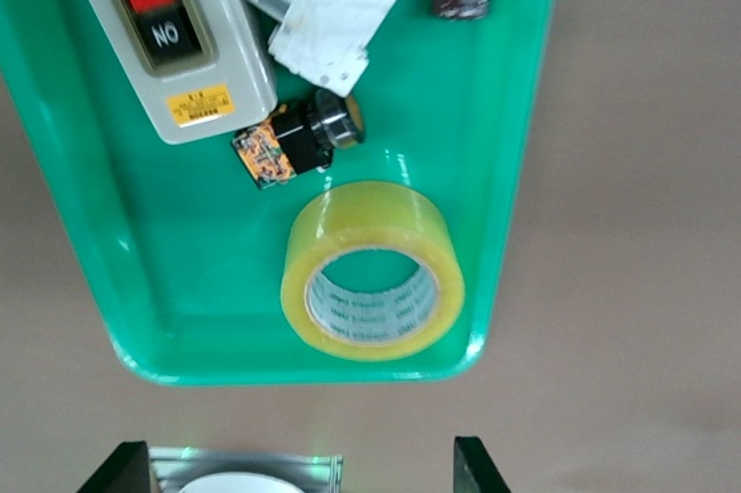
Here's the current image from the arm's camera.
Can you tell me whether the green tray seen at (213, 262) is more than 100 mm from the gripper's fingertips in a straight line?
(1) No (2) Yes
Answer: 2
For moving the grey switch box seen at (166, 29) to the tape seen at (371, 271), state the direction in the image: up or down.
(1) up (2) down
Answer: 2
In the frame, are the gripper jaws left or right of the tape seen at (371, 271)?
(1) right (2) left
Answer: 2
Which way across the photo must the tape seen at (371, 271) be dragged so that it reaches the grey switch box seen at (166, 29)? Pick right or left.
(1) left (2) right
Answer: 1
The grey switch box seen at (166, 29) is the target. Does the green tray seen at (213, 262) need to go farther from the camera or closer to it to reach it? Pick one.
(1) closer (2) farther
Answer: 1
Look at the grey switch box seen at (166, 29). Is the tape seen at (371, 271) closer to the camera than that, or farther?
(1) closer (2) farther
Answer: 2
